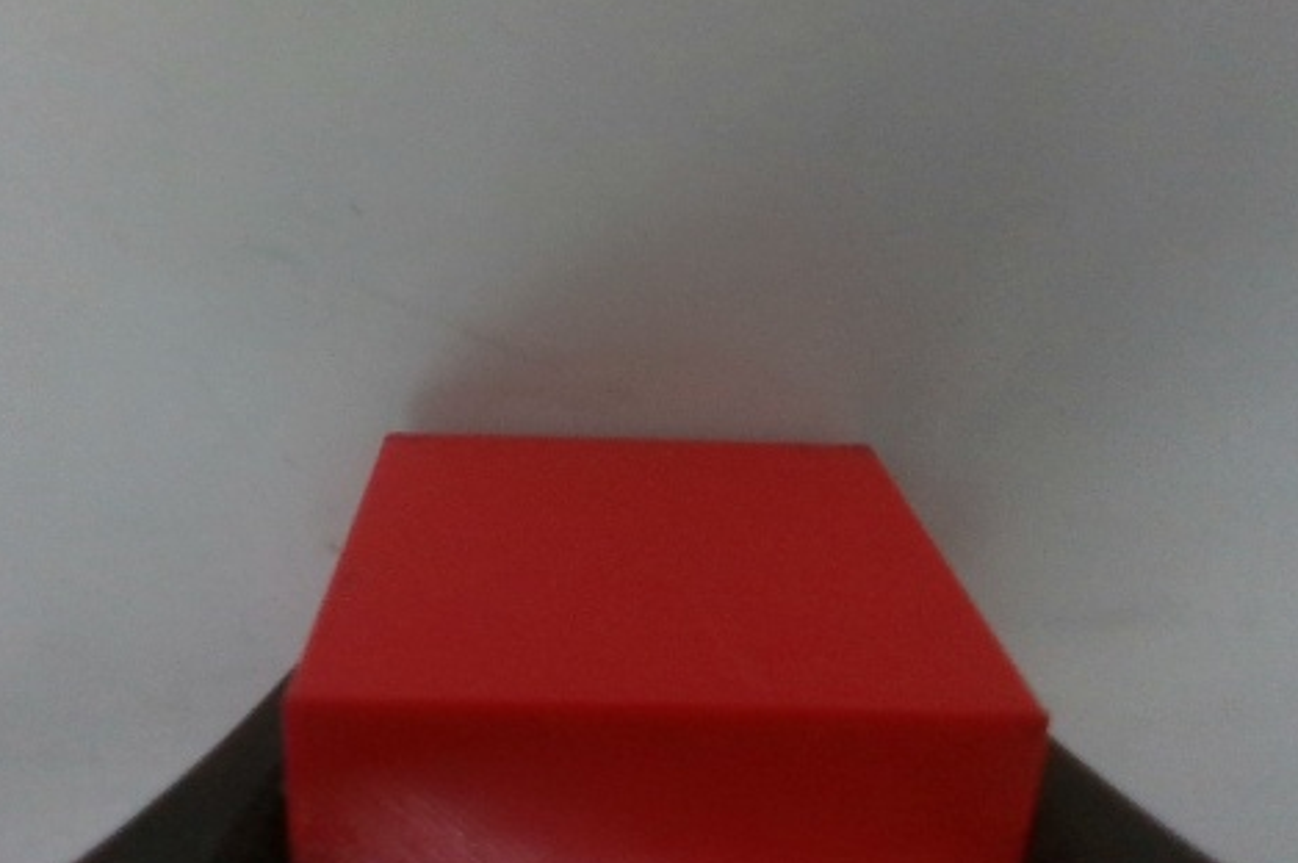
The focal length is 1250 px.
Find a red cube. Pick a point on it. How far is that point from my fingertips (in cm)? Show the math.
Where the fingertips would meet: pixel (615, 769), depth ≈ 11.9 cm
Red cube: pixel (660, 673), depth ≈ 8.6 cm
Forward = object depth − fingertip depth = 8.6 − 11.9 = -3.3 cm
Right of the fingertips ≈ 0.1 cm
Down from the fingertips ≈ -1.5 cm
Distance = √(forward² + right² + down²) = √((-3.3)² + 0.1² + (-1.5)²) = 3.6 cm
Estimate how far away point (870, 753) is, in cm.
8.5
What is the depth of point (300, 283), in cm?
12.7
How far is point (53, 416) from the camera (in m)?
0.130
